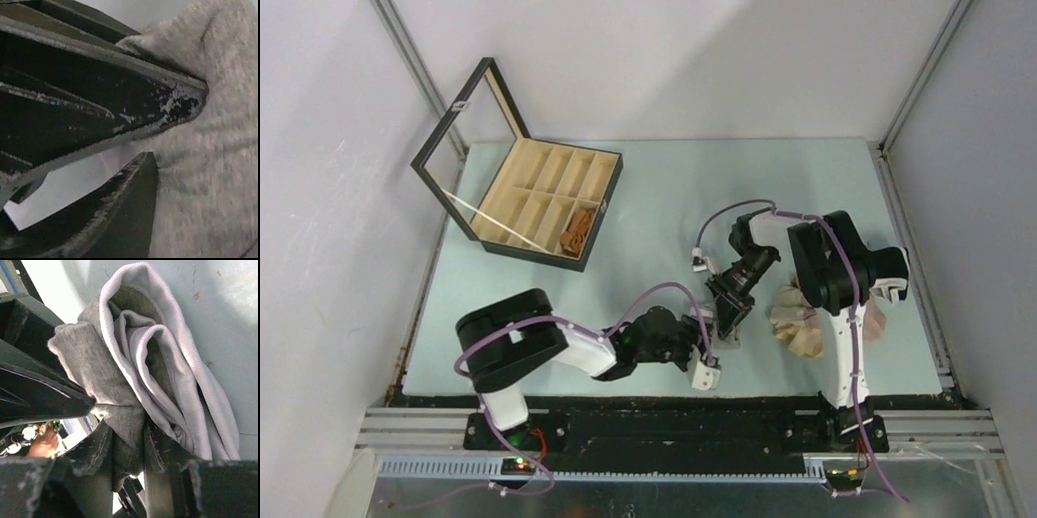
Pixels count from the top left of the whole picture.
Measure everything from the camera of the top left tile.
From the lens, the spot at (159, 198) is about 0.162 metres away.
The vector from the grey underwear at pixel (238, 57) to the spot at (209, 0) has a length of 0.022 metres.
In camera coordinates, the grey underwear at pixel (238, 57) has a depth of 0.140 metres.
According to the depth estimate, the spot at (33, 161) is 0.168 metres from the camera.
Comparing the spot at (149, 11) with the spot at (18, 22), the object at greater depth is the spot at (149, 11).
